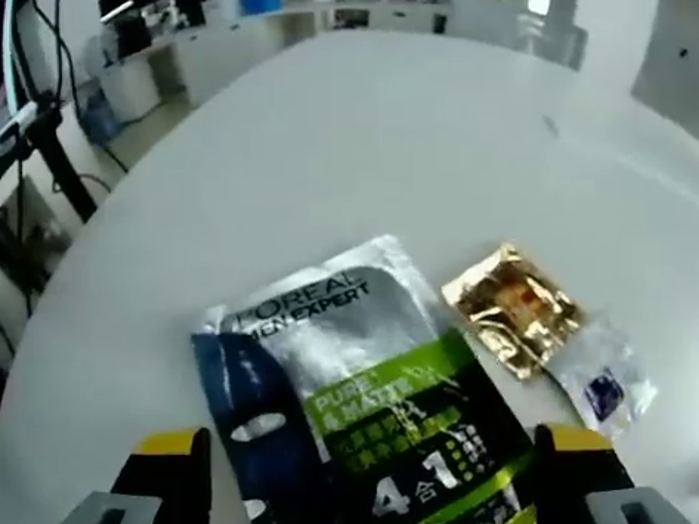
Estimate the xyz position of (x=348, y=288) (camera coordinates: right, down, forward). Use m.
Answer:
(-0.001, 0.013, 0.152)

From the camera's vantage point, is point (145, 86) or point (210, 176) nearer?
point (210, 176)

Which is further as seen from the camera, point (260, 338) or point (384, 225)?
point (384, 225)

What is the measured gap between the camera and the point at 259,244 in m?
0.18

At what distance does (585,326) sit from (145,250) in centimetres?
28.0

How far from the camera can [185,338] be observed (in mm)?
142

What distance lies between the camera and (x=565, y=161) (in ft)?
0.78

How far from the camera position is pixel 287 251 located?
175 millimetres

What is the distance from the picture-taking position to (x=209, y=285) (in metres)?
0.16

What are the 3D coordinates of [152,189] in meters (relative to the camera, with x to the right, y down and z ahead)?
(-0.175, -0.069, 0.235)

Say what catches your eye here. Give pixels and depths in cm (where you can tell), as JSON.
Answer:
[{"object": "cable stand", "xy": [21, 126]}, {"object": "small clear sachet", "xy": [603, 385]}, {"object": "gold sachet", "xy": [512, 307], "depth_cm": 14.1}, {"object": "white round table", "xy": [348, 155], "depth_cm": 23.5}]

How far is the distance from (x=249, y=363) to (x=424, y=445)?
83 mm

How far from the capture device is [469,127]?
267mm

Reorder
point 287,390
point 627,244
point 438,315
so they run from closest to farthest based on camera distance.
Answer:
point 287,390, point 438,315, point 627,244

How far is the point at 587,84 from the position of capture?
486 mm

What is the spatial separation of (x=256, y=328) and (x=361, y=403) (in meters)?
0.06

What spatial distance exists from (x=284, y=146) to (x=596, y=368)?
27.2 centimetres

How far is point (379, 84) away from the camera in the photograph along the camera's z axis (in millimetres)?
347
